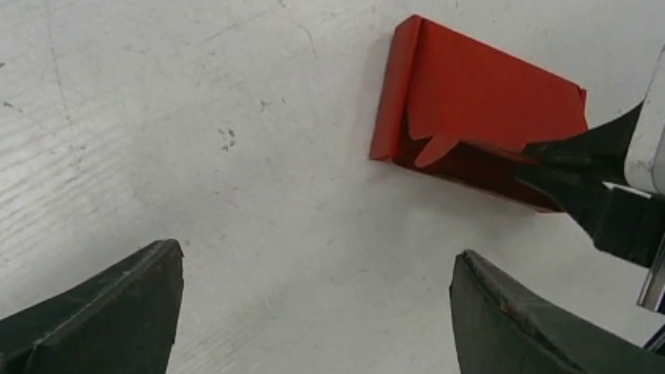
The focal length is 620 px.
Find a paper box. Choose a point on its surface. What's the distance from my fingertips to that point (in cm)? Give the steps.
Where the fingertips would meet: pixel (314, 260), depth ≈ 14.9 cm
Paper box: pixel (472, 104), depth ≈ 32.4 cm
Forward = object depth − fingertip depth = 32.4 − 14.9 = 17.5 cm
Right of the fingertips ≈ 7.7 cm
Down from the fingertips ≈ -6.2 cm
Total distance = √(forward² + right² + down²) = √(17.5² + 7.7² + (-6.2)²) = 20.1 cm
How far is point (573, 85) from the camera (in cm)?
36.2
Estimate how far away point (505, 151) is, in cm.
30.8
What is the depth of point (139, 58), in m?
0.298
